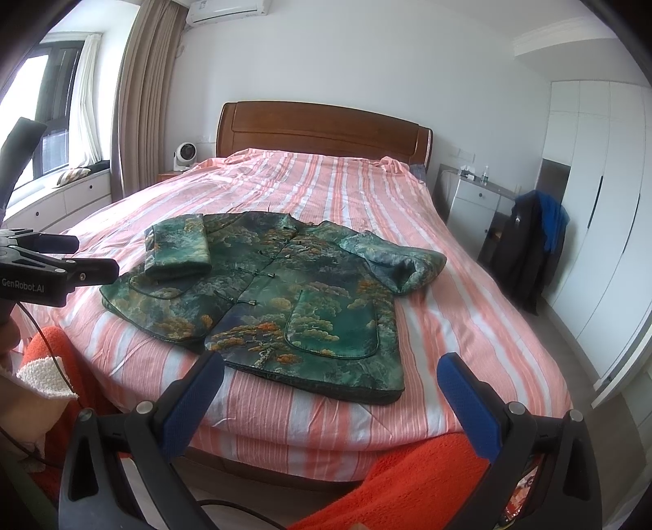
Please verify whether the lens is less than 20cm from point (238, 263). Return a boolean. False
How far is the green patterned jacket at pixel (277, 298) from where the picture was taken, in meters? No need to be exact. Roughly 0.40m.
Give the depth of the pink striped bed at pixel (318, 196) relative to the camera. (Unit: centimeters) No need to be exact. The camera is 116cm from the pink striped bed at pixel (318, 196).
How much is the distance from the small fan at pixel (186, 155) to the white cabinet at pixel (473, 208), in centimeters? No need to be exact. That's roughly 245cm.
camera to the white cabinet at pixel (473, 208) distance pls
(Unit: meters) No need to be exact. Estimated at 1.66m.
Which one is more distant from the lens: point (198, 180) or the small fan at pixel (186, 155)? My answer is the small fan at pixel (186, 155).
